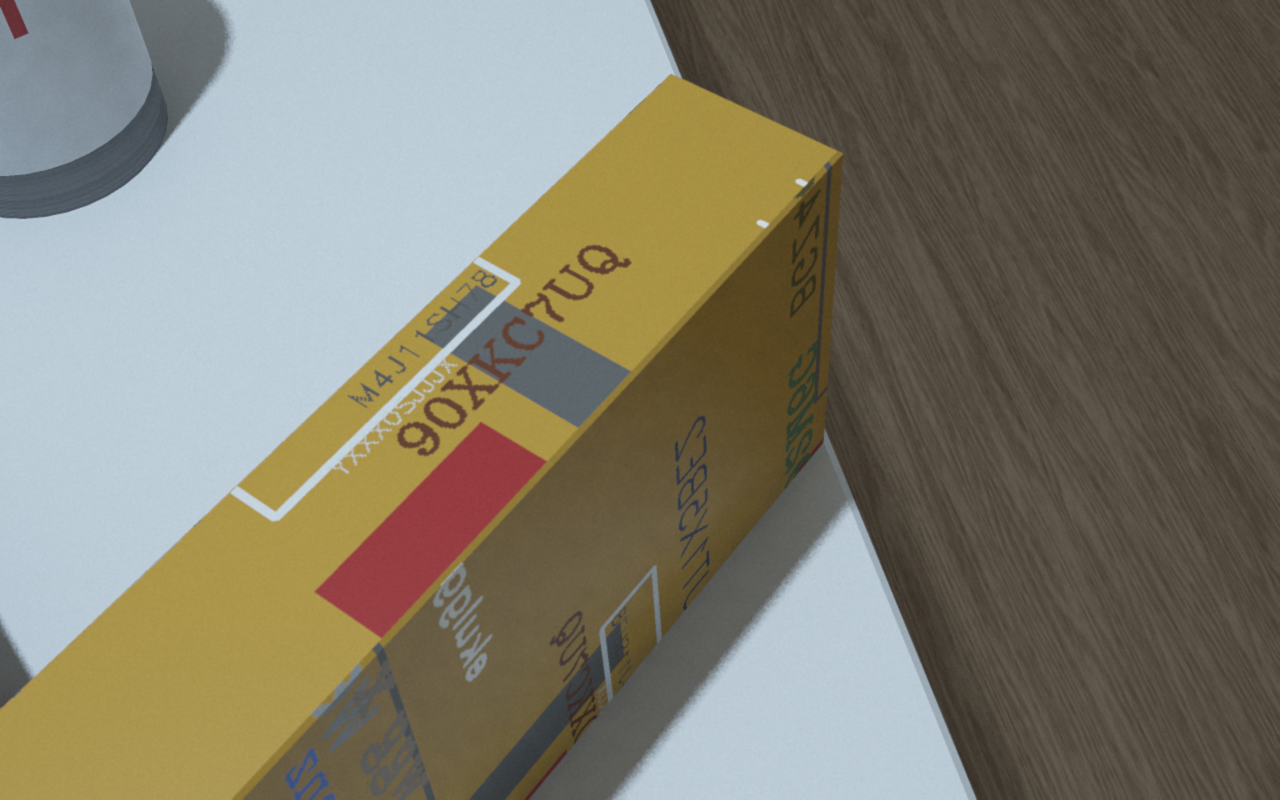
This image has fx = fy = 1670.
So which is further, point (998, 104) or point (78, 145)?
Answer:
point (998, 104)
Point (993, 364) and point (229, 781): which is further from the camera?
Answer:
point (993, 364)
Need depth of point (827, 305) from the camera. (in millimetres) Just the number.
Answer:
324
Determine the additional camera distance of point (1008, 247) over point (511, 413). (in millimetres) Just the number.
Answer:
1123
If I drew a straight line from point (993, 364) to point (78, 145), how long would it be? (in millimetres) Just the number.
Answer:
995
